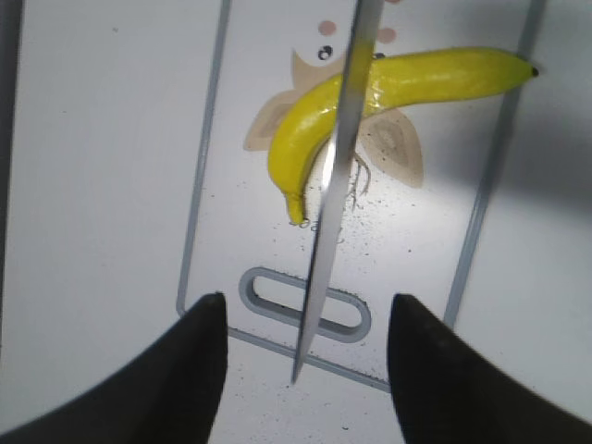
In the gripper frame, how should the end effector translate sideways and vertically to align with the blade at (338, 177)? right by 1.0 inches; down by 0.9 inches
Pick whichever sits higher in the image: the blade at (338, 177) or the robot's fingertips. the blade at (338, 177)
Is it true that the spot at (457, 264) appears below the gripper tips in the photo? no
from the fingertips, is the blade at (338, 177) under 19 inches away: yes
